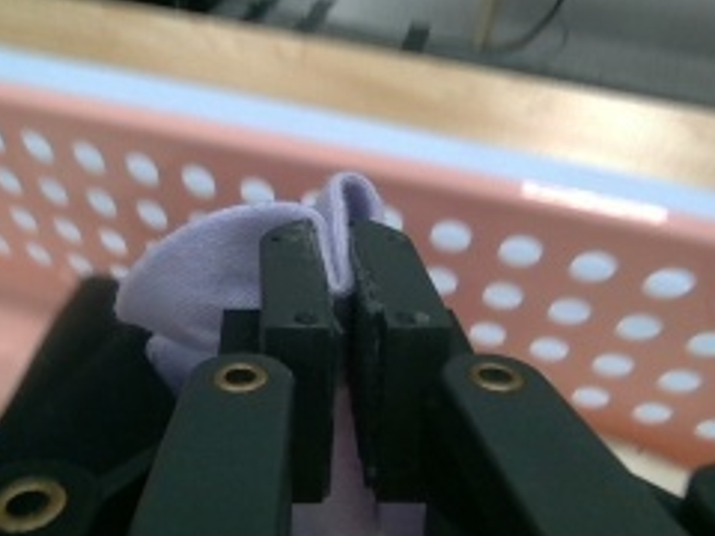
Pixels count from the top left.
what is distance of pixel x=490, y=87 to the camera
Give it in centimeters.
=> 32.4
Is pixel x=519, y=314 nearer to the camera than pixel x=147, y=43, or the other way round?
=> pixel x=519, y=314
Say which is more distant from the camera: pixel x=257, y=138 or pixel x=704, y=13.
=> pixel x=704, y=13
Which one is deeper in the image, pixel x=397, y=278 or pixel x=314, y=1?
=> pixel x=314, y=1
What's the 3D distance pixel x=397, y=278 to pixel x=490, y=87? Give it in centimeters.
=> 25.9
